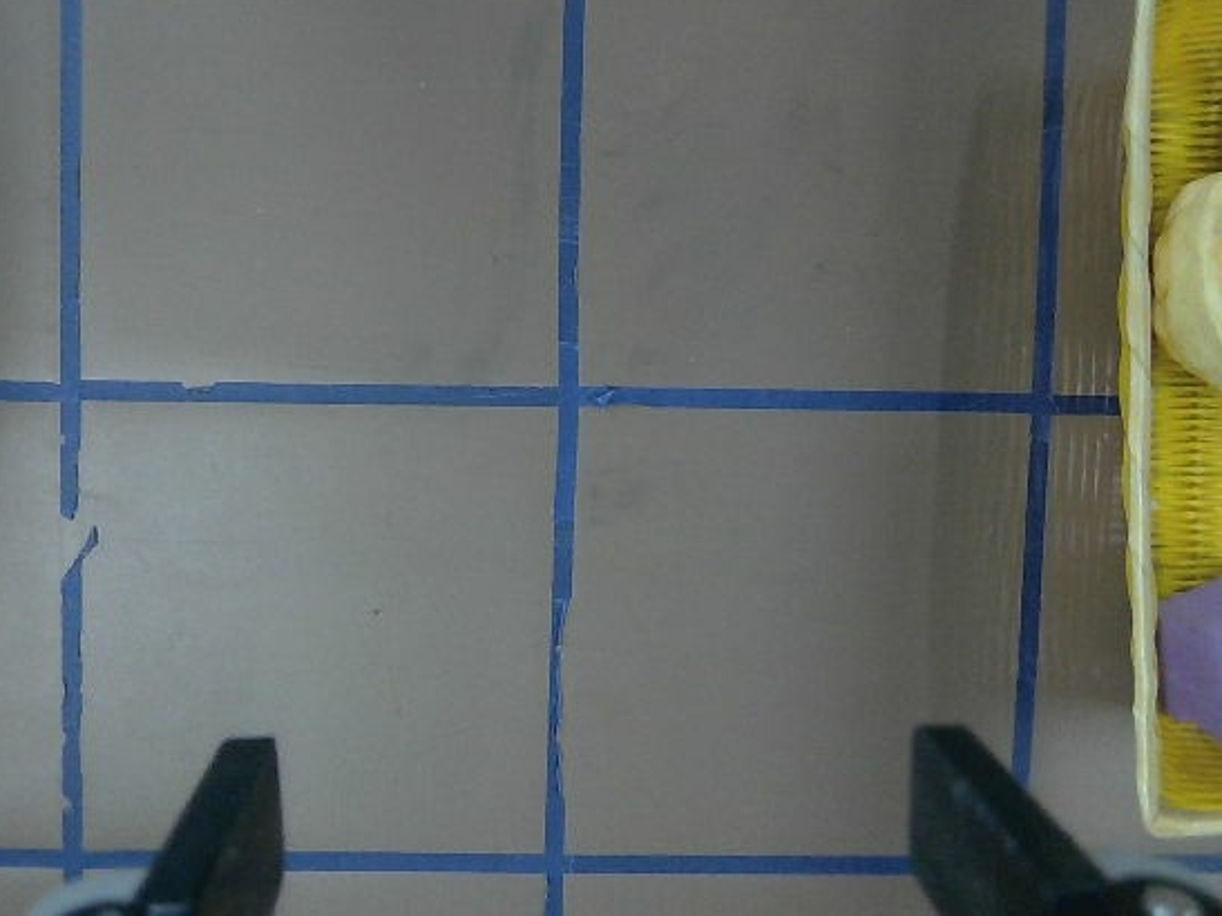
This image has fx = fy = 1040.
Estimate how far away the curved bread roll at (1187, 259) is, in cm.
48.3
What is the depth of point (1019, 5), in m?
0.502
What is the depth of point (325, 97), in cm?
49.9
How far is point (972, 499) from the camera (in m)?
0.518
